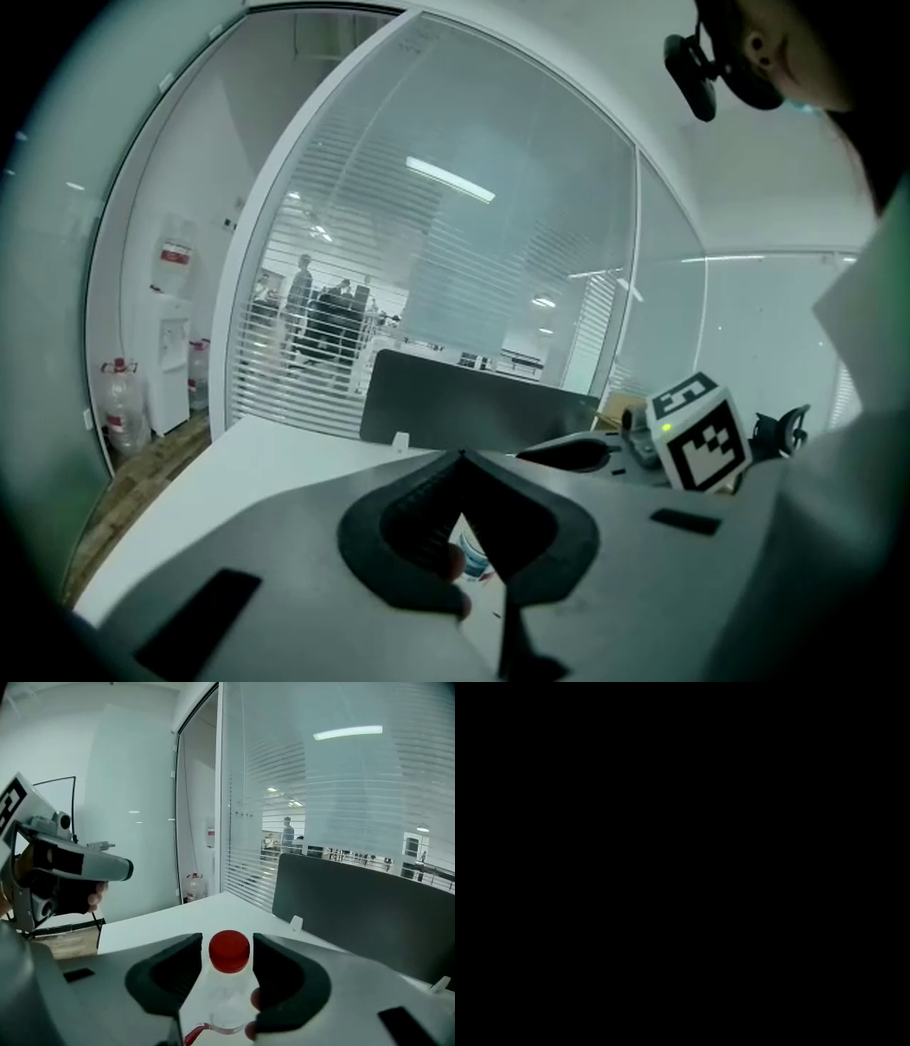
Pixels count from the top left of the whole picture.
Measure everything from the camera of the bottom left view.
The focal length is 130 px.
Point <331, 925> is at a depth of 0.302 metres.
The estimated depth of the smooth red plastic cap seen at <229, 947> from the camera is 0.085 metres.
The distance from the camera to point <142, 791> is 1.096 metres.
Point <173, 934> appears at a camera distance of 0.369 metres.
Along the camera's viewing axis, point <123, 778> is 0.919 metres out.
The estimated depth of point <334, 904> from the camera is 0.296 metres.
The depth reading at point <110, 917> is 0.946 metres.
